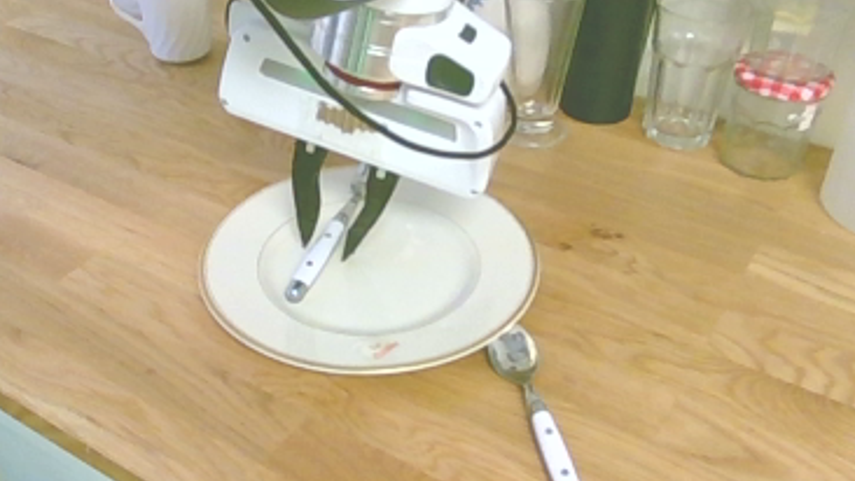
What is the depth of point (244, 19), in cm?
61.0
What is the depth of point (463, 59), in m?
0.556
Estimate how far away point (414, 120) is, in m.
0.607
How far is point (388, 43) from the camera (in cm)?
55.3
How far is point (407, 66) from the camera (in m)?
0.562
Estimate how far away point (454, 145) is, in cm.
60.5
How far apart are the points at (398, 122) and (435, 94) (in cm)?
4.1
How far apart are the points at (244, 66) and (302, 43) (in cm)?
4.9
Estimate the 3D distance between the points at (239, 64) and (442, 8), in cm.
15.0
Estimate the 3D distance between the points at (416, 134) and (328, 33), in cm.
9.0
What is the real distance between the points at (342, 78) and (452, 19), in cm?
7.8
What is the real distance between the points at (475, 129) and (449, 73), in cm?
4.5
